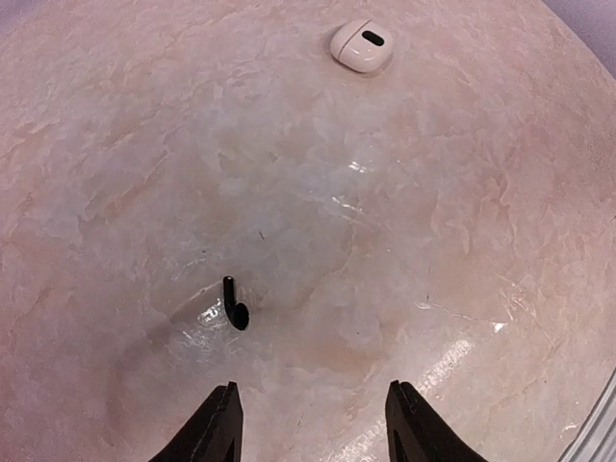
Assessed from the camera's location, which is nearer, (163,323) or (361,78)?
(163,323)

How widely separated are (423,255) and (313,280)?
7.5 cm

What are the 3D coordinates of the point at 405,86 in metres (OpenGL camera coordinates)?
(0.080, 0.120, -0.256)

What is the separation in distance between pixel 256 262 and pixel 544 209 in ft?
0.780

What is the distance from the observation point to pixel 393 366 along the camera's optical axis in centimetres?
19.7

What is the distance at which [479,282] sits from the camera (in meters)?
0.217

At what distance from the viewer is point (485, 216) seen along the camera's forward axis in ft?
0.760

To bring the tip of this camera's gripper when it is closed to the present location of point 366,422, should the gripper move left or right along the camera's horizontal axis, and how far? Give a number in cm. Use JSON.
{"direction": "right", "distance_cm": 3.4}

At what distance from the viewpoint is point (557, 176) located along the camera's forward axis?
25.4cm

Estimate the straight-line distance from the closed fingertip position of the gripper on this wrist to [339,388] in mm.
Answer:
107

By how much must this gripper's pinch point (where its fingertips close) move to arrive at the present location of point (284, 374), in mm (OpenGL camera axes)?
(-16, -34, -95)

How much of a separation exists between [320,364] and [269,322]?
3.9 cm

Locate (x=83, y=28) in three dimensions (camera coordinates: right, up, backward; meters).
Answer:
(-0.227, 0.204, -0.245)

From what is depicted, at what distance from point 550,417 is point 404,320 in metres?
0.160

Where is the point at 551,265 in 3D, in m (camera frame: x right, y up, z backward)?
(0.197, -0.027, -0.228)

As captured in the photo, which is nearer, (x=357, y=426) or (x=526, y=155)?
(x=357, y=426)

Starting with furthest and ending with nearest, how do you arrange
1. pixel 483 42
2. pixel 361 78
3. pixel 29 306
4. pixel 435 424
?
pixel 483 42
pixel 361 78
pixel 29 306
pixel 435 424

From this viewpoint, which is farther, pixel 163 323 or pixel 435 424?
pixel 163 323

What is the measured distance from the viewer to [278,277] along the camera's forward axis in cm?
20.4

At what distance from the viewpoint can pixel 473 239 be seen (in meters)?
0.226

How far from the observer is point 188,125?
8.87 inches

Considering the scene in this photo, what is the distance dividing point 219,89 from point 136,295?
0.159m

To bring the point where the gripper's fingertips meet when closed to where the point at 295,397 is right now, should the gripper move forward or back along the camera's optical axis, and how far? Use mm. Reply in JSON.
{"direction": "forward", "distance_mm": 92}

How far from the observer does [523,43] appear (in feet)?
0.997

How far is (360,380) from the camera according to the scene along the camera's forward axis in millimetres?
193

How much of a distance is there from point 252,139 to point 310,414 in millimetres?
183

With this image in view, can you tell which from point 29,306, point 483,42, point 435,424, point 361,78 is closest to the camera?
point 435,424
